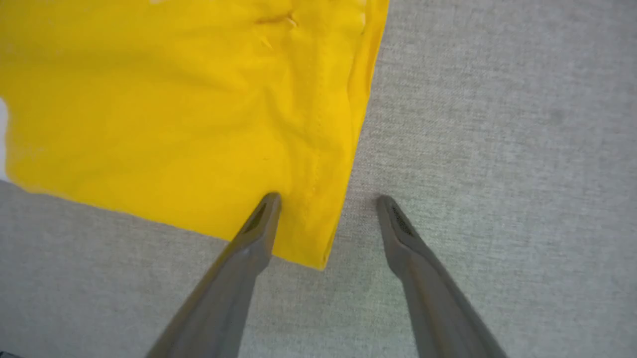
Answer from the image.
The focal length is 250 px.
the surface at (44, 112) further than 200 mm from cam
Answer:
Nope.
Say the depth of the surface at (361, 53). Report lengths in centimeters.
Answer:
Approximately 9.0 cm.
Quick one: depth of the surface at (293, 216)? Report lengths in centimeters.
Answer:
Estimated at 10.0 cm.
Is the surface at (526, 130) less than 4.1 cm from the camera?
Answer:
Nope.
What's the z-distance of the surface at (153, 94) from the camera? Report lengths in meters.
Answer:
Depth: 0.097 m.
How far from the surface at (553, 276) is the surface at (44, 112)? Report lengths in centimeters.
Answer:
They're about 23.1 cm apart.
